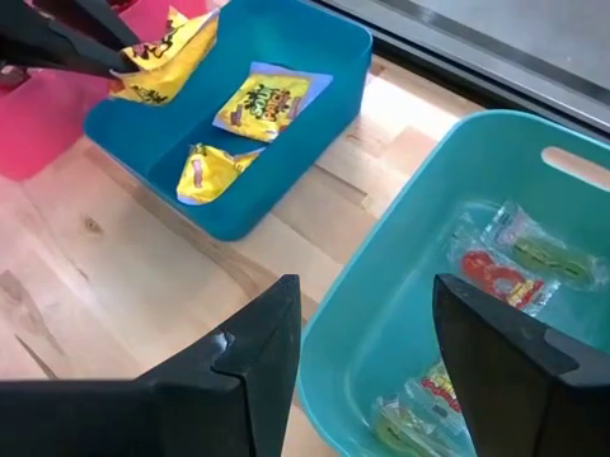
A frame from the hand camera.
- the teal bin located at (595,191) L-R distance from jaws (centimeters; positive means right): 14.1
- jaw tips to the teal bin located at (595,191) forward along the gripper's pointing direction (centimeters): 14.0
